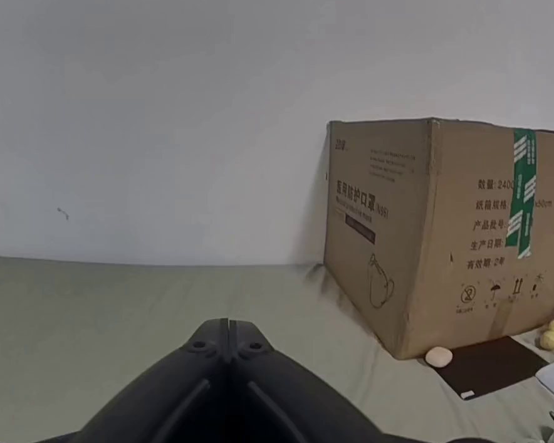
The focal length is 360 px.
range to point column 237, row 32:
1040 mm.
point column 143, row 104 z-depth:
1044 mm.
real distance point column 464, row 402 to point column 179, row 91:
1114 mm.
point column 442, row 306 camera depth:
694 mm.
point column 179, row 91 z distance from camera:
1055 mm.
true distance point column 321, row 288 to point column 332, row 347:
316 mm.
